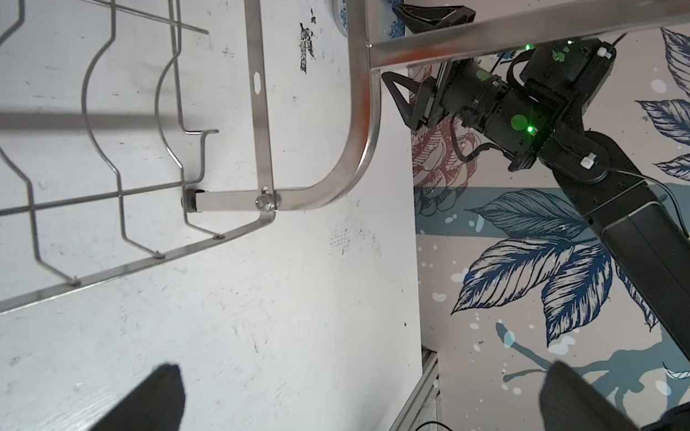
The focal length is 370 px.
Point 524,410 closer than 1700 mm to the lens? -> Yep.
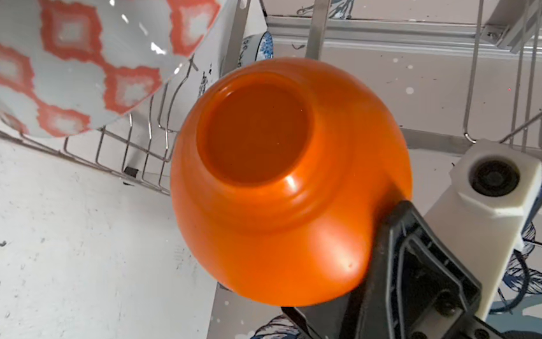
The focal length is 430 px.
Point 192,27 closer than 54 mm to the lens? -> Nope.
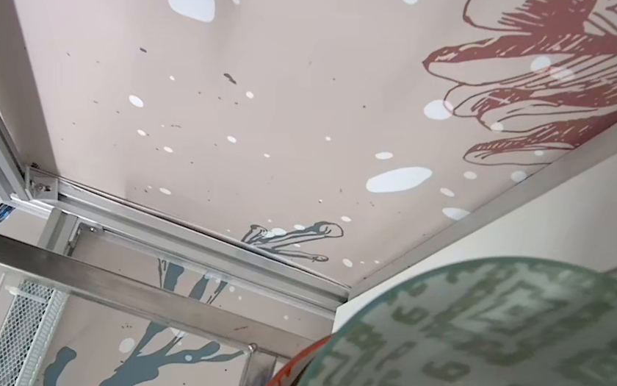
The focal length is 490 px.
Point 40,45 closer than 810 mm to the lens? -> Yep.
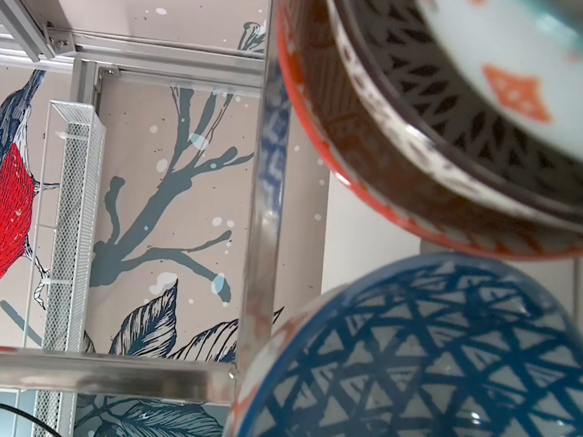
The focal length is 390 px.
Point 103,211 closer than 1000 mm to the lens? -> Yep.
